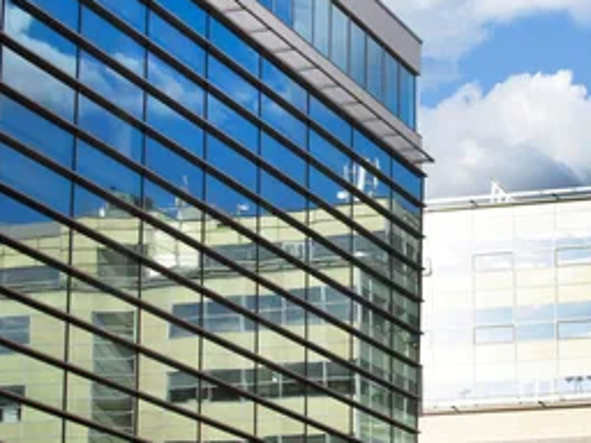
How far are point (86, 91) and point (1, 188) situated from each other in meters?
4.04

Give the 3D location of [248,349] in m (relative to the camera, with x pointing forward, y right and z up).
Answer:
(46.51, -1.07, -2.91)

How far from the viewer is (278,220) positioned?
48693 millimetres

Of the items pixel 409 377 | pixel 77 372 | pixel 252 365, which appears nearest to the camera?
pixel 77 372

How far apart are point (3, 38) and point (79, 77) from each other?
3135 mm

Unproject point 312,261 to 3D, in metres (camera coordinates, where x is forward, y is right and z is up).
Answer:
(50.43, 0.43, -1.00)

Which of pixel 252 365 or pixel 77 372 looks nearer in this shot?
pixel 77 372

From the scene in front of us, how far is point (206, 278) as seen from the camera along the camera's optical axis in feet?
147

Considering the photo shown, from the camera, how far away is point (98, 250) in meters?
40.2

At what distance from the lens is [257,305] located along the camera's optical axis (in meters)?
47.2

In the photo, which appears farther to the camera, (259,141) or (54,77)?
(259,141)

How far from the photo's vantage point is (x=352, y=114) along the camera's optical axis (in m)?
53.5

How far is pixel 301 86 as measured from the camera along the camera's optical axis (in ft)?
166

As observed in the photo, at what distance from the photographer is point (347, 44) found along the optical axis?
53718 millimetres

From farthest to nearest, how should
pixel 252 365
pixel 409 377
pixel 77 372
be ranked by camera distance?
pixel 409 377 → pixel 252 365 → pixel 77 372

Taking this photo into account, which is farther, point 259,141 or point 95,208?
point 259,141

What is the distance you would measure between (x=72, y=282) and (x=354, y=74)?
54.4 feet

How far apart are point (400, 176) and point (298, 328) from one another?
9050 mm

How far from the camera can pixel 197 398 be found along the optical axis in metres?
43.9

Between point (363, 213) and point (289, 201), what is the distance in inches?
187

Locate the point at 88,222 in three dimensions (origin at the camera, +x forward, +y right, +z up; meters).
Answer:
(39.88, -4.03, -0.02)

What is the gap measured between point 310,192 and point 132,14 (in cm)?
961

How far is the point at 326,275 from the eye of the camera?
51.0 meters
